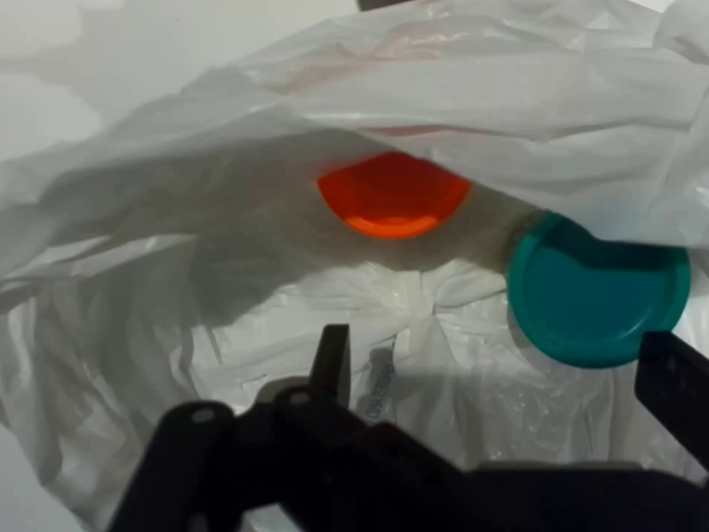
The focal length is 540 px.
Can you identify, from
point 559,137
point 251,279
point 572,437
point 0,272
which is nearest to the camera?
point 559,137

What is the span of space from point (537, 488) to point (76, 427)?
14.4 cm

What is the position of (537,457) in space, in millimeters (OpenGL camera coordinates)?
(73, -76, -211)

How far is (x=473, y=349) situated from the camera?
8.37 inches

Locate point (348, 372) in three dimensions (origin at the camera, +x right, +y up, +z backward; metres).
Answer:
(-0.001, -0.029, -0.147)

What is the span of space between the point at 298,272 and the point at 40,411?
10.2cm

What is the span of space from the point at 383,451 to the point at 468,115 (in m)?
0.08

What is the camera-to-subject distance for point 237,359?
240 millimetres

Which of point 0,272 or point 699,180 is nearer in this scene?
point 699,180

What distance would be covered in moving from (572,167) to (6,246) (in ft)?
0.46

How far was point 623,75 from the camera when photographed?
128 millimetres

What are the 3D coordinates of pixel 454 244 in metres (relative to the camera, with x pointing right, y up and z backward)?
(0.040, 0.009, -0.212)

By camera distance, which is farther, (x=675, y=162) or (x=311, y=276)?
(x=311, y=276)

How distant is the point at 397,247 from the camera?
21.7 centimetres

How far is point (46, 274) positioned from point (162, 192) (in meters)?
0.04

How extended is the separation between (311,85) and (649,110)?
81 mm

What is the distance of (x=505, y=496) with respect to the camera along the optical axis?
8.0cm

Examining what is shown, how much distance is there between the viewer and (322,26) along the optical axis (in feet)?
0.70

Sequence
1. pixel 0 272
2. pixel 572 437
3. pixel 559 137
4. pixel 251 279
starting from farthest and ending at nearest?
1. pixel 251 279
2. pixel 572 437
3. pixel 0 272
4. pixel 559 137

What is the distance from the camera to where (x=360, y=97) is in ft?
0.42

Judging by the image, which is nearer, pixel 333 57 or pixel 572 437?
pixel 333 57

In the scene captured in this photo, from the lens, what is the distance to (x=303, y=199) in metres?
0.23

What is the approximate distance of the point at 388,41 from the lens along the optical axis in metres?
0.16
